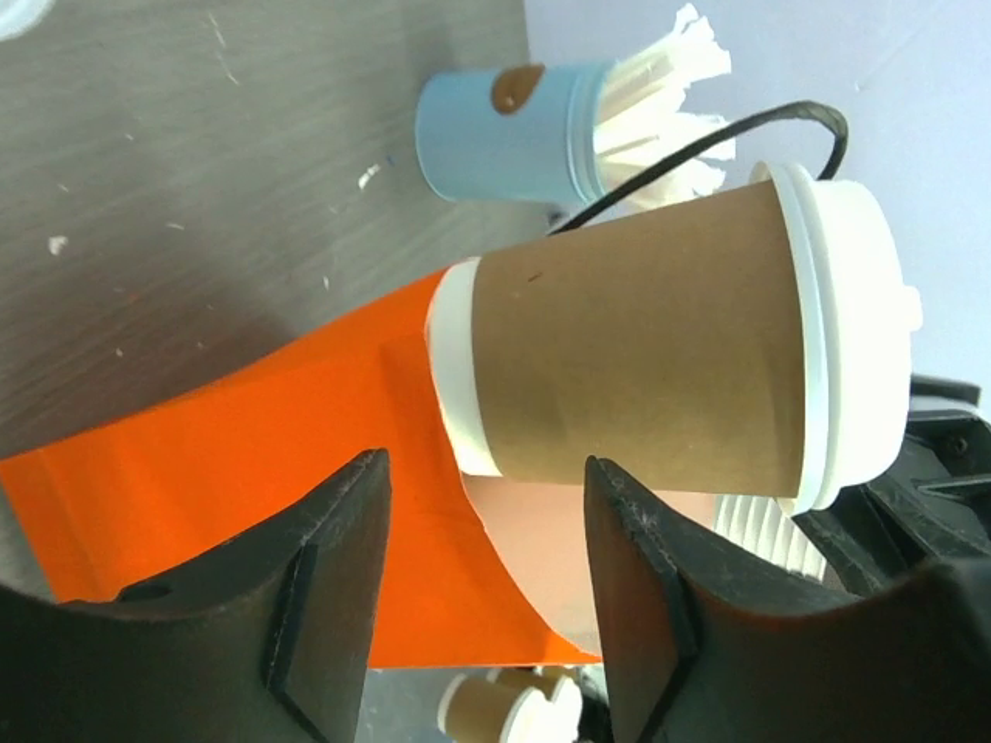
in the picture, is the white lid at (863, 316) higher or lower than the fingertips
higher
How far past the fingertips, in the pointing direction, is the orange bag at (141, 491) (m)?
0.048 m
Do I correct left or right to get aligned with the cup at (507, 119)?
right
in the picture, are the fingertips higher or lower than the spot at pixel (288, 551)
higher
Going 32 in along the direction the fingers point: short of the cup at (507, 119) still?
nope
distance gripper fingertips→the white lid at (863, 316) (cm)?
8.3 cm
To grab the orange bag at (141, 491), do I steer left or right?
left
